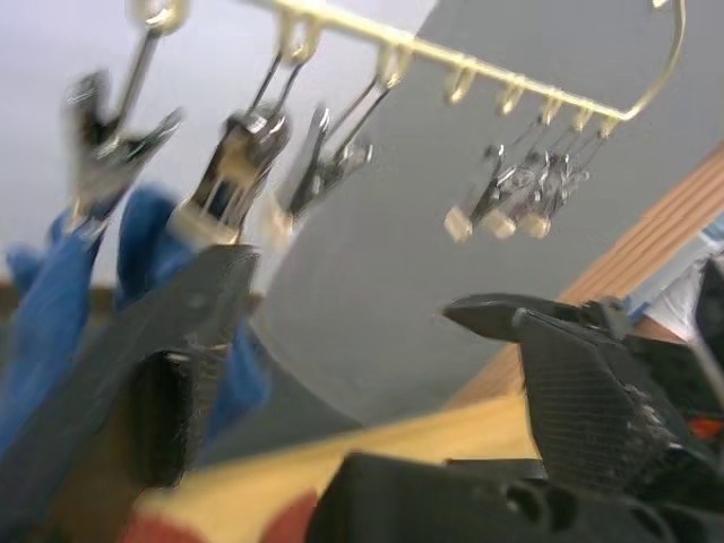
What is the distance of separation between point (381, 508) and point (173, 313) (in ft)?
0.140

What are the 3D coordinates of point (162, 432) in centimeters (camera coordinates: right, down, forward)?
(-2.9, 2.3, 6.5)

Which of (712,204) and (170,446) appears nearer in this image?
(170,446)

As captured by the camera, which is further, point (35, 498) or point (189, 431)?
point (189, 431)

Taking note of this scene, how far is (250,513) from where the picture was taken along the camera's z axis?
295 mm

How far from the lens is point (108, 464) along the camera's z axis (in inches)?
2.08

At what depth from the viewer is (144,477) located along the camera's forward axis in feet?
0.210

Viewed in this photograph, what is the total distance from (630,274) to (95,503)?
94.2cm

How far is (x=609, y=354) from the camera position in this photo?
82mm

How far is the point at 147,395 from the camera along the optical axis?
0.199 feet

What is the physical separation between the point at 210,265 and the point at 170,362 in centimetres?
2.3

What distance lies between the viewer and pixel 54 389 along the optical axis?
5.4 cm

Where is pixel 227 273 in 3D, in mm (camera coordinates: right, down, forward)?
(-23, 0, 80)

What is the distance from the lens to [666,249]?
0.778 metres

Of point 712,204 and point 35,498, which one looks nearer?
point 35,498

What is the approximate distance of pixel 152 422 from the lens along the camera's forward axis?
63 mm

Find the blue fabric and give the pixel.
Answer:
(51,307)
